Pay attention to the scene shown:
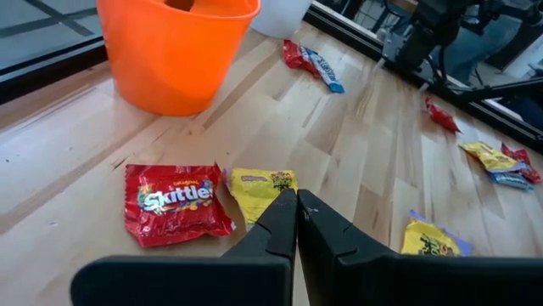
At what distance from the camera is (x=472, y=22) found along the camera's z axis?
1.45 metres

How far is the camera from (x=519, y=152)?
0.52 m

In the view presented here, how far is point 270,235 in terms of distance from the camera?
6.7 centimetres

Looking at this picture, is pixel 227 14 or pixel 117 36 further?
pixel 227 14

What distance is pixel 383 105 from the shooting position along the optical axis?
0.48m

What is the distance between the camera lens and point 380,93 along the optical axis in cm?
50.5

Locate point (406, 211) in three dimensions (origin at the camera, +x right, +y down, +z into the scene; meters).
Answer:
(0.156, 0.065, 0.320)

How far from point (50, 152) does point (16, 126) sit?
37 mm

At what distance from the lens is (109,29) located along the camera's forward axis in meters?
0.22

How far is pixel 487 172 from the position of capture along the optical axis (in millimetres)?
451

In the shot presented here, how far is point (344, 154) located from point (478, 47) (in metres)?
1.64

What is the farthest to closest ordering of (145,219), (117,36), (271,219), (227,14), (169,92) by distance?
(227,14) → (169,92) → (117,36) → (145,219) → (271,219)

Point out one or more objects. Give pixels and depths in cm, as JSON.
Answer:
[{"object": "yellow packet", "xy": [259, 182], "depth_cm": 25.3}]

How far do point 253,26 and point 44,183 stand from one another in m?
0.40

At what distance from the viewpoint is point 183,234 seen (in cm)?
20.0

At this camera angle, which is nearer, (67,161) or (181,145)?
(67,161)

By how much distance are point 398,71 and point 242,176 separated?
50.1 cm

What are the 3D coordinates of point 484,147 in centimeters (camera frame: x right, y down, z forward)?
(38.7, -1.4, 49.7)
